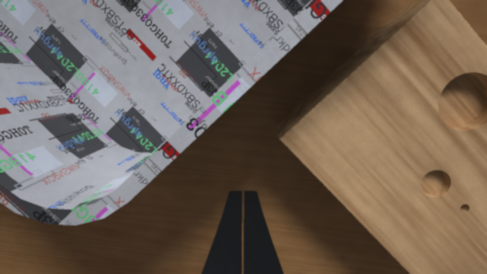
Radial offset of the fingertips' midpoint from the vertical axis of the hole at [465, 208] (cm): 11.5
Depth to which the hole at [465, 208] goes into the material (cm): 0.4
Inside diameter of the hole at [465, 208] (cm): 0.5
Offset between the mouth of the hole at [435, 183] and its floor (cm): 0.5
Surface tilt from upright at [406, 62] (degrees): 90
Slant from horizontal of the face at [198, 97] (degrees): 0
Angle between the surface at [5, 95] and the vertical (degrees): 0
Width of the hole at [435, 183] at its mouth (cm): 1.5
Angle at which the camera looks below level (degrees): 78
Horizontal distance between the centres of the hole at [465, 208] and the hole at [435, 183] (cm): 2.1
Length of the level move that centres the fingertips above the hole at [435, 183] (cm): 9.8
